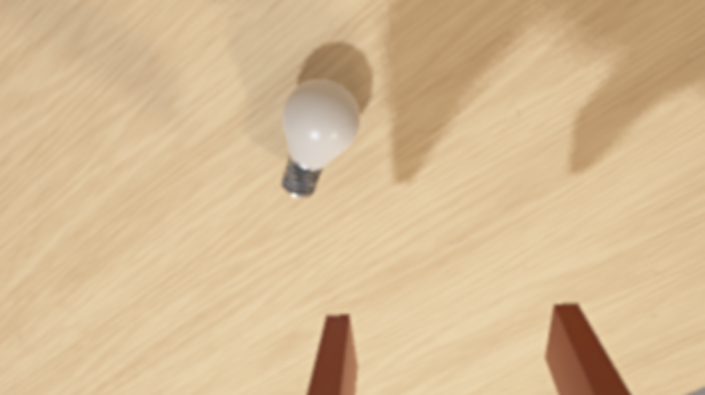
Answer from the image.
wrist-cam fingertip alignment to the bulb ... Left 0.038 m; up 0.046 m.
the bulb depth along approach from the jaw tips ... 0.035 m.
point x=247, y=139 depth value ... 0.153 m.
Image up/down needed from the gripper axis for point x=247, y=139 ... Up.
